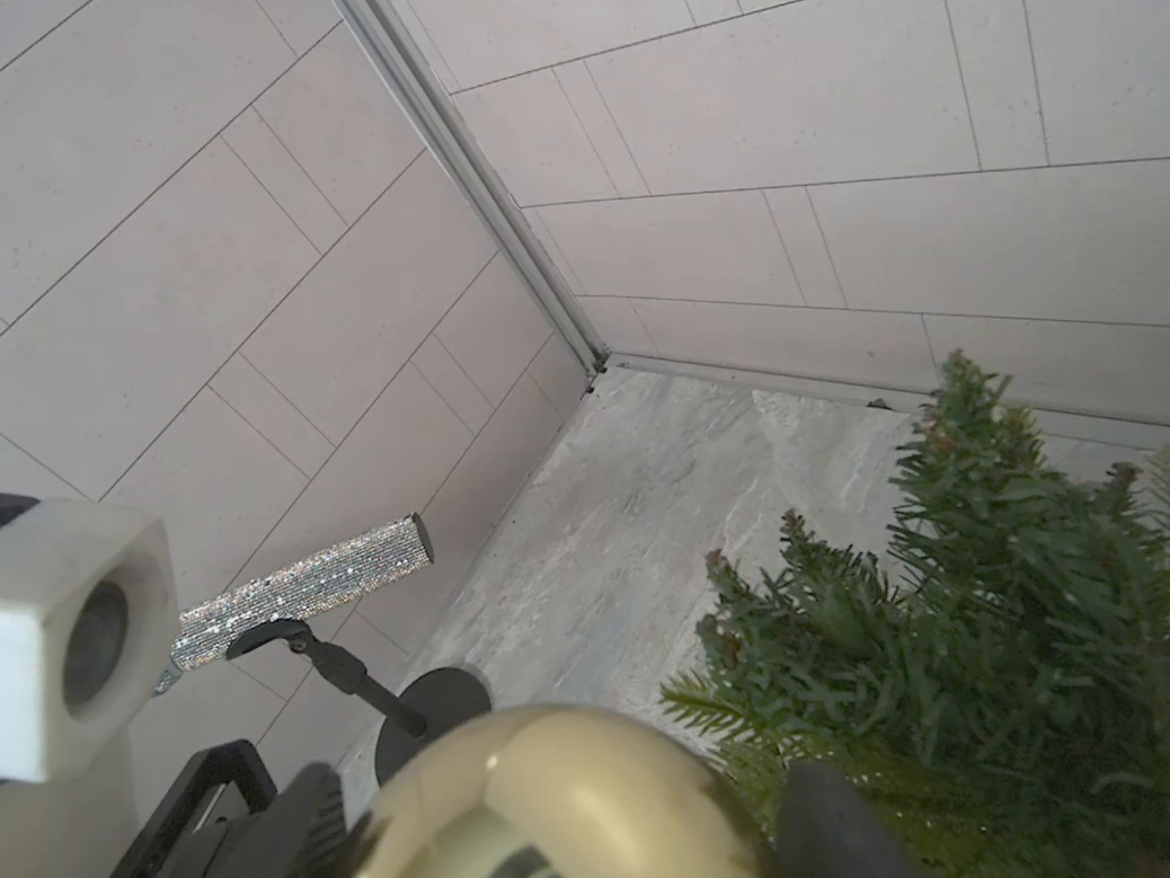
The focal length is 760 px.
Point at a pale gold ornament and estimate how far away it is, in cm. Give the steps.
Position in the image: (601, 830)
Opposite edges: (354, 852), (767, 852)
Size in the image = 767 - 354 = 413 px
True size ≈ 4.6 cm
Distance from the camera = focal length * true size / size in the image = 760 * 4.6 / 413 = 8.5 cm
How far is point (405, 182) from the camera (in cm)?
73.9
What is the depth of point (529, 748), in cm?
9.0
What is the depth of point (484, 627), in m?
0.729
